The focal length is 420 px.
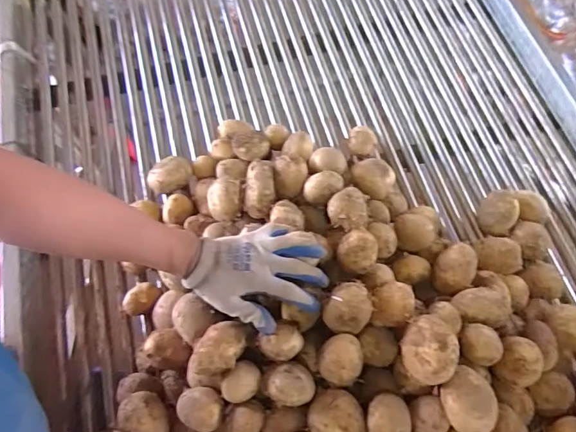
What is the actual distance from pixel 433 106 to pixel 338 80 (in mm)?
202

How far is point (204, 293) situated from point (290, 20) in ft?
2.139

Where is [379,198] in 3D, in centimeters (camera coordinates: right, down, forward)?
(14.4, -2.8, 65.1)

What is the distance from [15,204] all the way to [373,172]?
1.540 ft

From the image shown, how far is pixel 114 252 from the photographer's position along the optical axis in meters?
0.489

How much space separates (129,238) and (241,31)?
60.7 cm

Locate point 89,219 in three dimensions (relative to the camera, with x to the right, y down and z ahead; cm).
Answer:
(-21.0, 0.4, 45.8)

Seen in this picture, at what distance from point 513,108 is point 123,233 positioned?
0.738 metres

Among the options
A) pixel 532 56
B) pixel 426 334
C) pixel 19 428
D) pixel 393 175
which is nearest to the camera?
pixel 19 428

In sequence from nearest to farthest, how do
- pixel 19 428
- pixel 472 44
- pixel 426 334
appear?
1. pixel 19 428
2. pixel 426 334
3. pixel 472 44

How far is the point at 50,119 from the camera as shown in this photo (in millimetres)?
861

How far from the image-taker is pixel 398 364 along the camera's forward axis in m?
0.520

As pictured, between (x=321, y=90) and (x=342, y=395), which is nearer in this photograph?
(x=342, y=395)

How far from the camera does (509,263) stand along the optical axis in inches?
23.94

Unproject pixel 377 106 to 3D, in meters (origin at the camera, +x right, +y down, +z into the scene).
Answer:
(0.177, -0.216, 0.818)

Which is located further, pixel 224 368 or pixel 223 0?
pixel 223 0

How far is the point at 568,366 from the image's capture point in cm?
55.8

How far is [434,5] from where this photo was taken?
0.927m

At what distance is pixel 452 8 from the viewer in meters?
0.917

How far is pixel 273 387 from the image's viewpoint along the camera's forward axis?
1.601 feet

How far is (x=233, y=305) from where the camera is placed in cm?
51.8

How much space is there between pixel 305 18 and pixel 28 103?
0.565 metres

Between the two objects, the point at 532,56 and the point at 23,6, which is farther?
the point at 23,6
